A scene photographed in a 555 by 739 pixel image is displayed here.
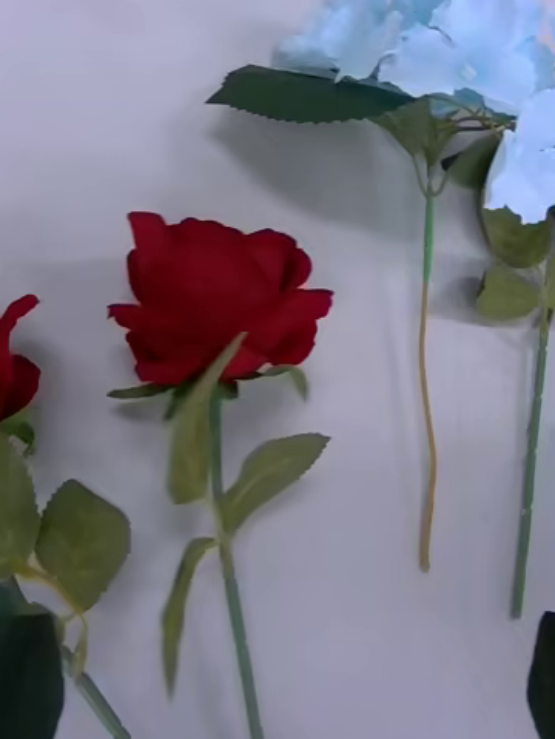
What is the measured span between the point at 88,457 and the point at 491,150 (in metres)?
0.280

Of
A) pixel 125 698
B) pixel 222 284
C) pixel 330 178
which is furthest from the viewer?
pixel 330 178

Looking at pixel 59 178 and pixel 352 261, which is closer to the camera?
pixel 59 178

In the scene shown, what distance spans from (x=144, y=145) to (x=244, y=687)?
25.9 centimetres

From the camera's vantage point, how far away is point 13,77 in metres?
0.263

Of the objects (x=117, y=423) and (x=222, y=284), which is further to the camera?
(x=117, y=423)

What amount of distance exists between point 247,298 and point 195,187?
93 mm

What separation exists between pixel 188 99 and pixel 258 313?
0.441ft

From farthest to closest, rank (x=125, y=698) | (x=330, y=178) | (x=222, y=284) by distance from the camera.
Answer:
1. (x=330, y=178)
2. (x=125, y=698)
3. (x=222, y=284)

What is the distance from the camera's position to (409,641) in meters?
0.327

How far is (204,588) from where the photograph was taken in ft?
0.933

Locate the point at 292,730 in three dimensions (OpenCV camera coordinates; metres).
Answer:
(0.007, 0.172, 0.298)

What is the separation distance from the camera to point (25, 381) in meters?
0.247

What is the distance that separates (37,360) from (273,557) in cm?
14.3

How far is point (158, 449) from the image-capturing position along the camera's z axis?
11.01 inches

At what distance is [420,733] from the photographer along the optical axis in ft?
1.069

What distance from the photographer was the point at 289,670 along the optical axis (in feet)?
0.980

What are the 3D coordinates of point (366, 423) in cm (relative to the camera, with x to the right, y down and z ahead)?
(4.7, 2.8, 32.4)

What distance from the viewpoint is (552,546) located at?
1.223 feet

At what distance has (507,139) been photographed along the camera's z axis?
0.247 metres

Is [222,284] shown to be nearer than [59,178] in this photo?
Yes

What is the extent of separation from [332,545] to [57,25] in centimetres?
28.3

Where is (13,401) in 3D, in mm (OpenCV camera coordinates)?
(-104, 12, 242)
